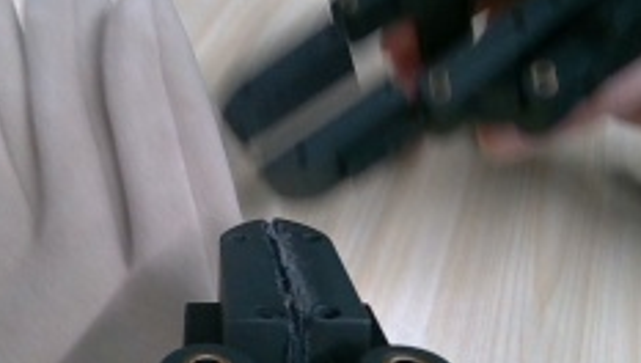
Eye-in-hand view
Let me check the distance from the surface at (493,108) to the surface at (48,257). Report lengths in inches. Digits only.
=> 4.3
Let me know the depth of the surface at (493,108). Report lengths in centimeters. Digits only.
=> 14.7
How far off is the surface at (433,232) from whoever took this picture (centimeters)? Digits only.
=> 22.8
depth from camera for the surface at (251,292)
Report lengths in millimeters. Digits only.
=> 83
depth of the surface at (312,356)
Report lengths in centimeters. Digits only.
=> 7.6
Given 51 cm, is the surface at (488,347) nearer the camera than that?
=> yes
